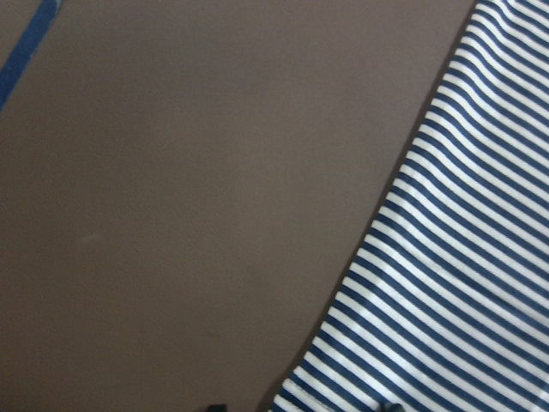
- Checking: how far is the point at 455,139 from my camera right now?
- 169 mm
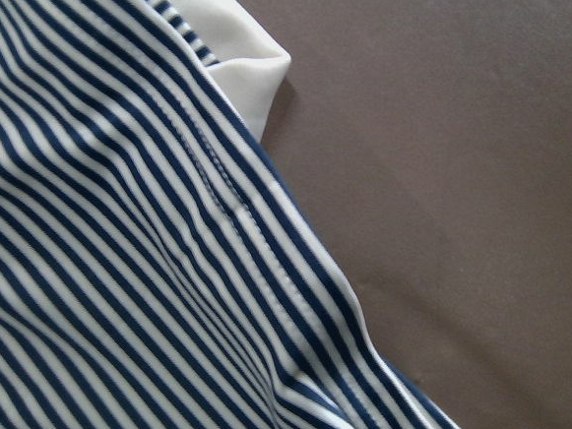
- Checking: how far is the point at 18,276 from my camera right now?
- 144 mm
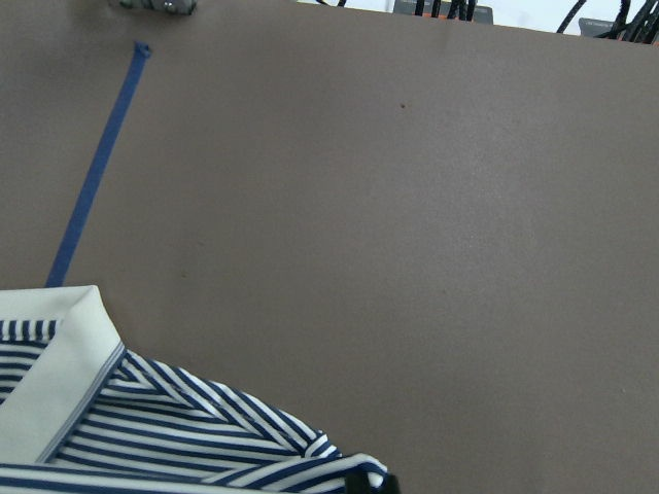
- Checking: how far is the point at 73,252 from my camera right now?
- 280 mm
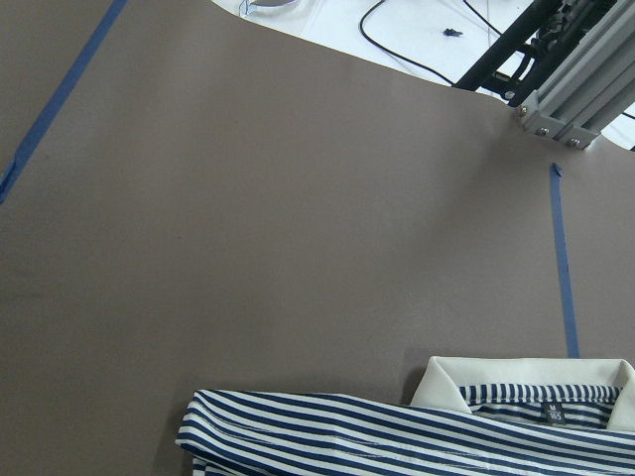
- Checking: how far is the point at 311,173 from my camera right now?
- 345 mm
